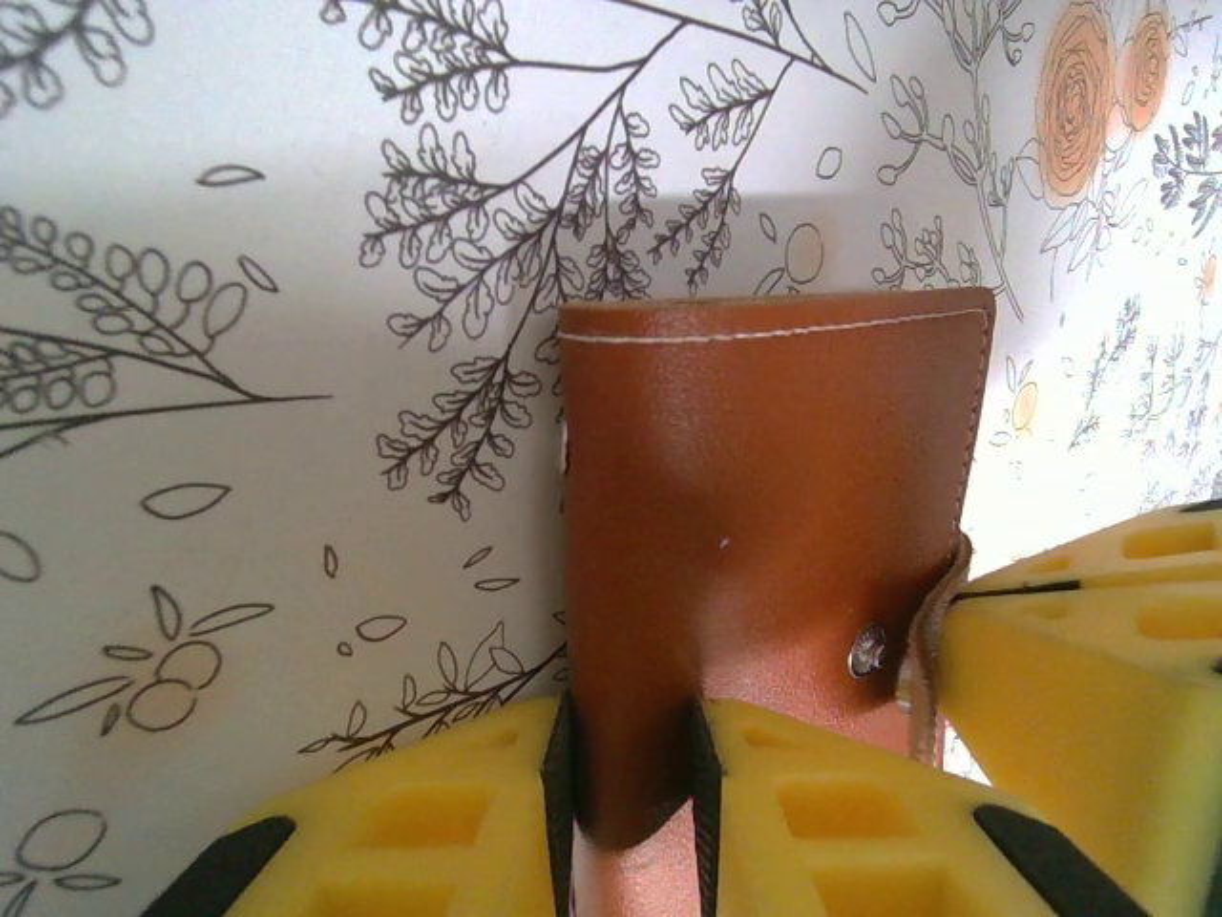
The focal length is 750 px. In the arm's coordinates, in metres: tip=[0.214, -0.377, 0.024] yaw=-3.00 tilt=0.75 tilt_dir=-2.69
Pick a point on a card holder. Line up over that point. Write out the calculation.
Card holder: pixel (764, 518)
Going straight down, the gripper lands at: (631, 732)
Gap right in the image ≈ 0.013 m
Gap up in the image ≈ 0.027 m
Image right, in the arm's axes = (cos(yaw), sin(yaw)) = (cos(-3.00), sin(-3.00)) = (-0.990, -0.141)
Image up, in the arm's axes = (-sin(yaw), cos(yaw)) = (0.141, -0.990)
Move = gap right · image right + gap up · image up = 0.013 · (-0.990, -0.141) + 0.027 · (0.141, -0.990) = (-0.009, -0.029) m
New position = tip + move = (0.214, -0.377) + (-0.009, -0.029) = (0.205, -0.406) m
Length of the move = √((-0.009)² + (-0.029)²) = 0.030 m
Lined up to begin with (within 0.02 m)? 0.030 ≥ 0.02, so no
